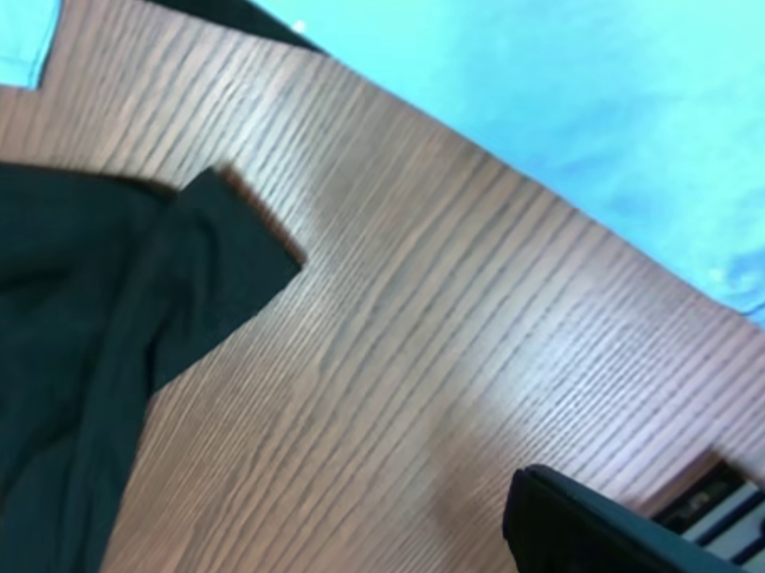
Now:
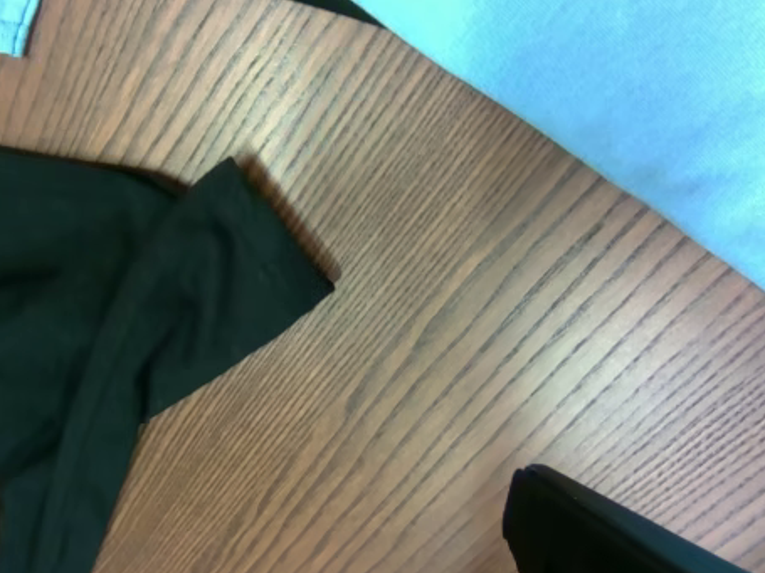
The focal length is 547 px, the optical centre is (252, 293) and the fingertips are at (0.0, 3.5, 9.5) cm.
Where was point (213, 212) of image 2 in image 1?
[200, 211]
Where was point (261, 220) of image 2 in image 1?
[239, 216]
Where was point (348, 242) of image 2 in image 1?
[312, 228]
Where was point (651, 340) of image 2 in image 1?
[557, 293]
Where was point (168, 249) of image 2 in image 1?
[164, 245]
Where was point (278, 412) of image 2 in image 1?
[262, 376]
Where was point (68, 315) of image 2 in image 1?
[82, 305]
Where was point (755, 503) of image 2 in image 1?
[651, 421]
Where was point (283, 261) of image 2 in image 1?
[259, 248]
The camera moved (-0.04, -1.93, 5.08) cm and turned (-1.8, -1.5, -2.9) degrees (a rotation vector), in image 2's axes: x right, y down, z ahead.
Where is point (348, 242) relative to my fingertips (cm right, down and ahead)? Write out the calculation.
Same point in image 1: (312, 228)
Lens distortion: small
Without the rotation = (312, 228) rotated by (1.8, 1.5, 2.9) degrees = (330, 214)
Shift in y = 214 − 242 = -28 px
Pixels from centre = 214 − 293 = -79 px
Depth = (focal length × move down − pixels from centre × move ahead) / shift = (547 × (-1.93) − (-79) × 5.08) / (-28) = (-1055.71 − (-401.32)) / (-28) = -654.39 / (-28) = 23.4 cm
Right of the camera = (x − centre x) × depth / focal length = (348 − 252) × 23.4 / 547 = 4.1 cm
Down from the camera = (y − centre y) × depth / focal length = (242 − 293) × 23.4 / 547 = -2.2 cm
Offset = (right, down, depth) − fingertips = (4.1, -2.2, 23.4) − (0.0, 3.5, 9.5) = (4.1, -5.7, 13.9) cm
Is that point where the fingertips would close? no
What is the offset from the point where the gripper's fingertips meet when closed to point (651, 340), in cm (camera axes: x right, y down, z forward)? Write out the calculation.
Same point in image 1: (557, 293)
Lens distortion: small
Without the rotation = (557, 293) rotated by (1.8, 1.5, 2.9) degrees = (576, 292)
Shift in x = 576 − 651 = -75 px
Pixels from centre = 576 − 252 = 324 px
Depth = (focal length × move right − pixels from centre × move ahead) / shift = (547 × (-0.04) − 324 × 5.08) / (-75) = (-21.88 − 1645.92) / (-75) = -1667.8 / (-75) = 22.2 cm
Right of the camera ≈ 16.4 cm
Down from the camera ≈ 1.9 cm
Offset = (right, down, depth) − fingertips = (16.4, 1.9, 22.2) − (0.0, 3.5, 9.5) = (16.4, -1.6, 12.7) cm
Is that point where the fingertips would close? no
